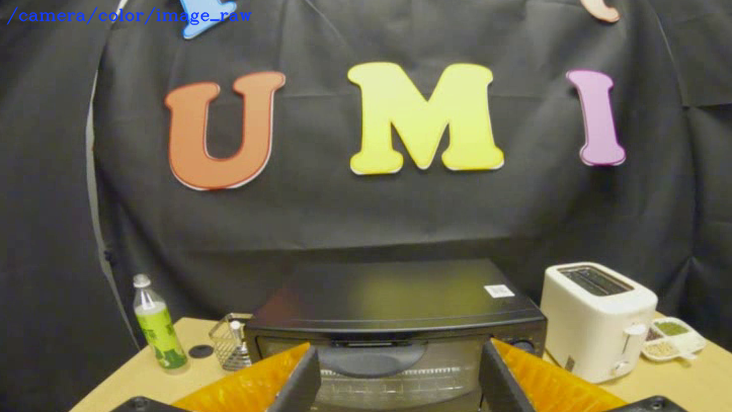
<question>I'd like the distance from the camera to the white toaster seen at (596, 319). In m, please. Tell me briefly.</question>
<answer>Maybe 0.331 m.</answer>
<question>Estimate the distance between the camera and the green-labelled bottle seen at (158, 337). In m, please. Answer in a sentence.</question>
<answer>The camera is 0.433 m from the green-labelled bottle seen at (158, 337).</answer>
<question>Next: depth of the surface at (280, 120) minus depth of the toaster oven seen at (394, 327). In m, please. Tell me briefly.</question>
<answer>Approximately 0.418 m.</answer>
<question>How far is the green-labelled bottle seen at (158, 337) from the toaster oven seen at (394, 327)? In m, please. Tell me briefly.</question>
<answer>About 0.417 m apart.</answer>
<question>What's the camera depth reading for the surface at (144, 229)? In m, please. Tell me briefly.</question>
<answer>Depth: 0.716 m.</answer>
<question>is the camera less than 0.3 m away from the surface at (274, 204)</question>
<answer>Nope.</answer>
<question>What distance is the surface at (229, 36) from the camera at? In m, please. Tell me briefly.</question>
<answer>Roughly 0.728 m from the viewpoint.</answer>
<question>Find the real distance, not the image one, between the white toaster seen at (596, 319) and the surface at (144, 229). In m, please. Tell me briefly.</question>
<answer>About 0.962 m, straight-line.</answer>
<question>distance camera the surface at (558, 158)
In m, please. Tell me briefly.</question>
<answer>Close to 0.685 m.</answer>
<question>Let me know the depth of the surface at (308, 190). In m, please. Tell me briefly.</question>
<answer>Around 0.712 m.</answer>
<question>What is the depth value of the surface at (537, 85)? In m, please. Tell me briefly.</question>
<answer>Estimated at 0.710 m.</answer>
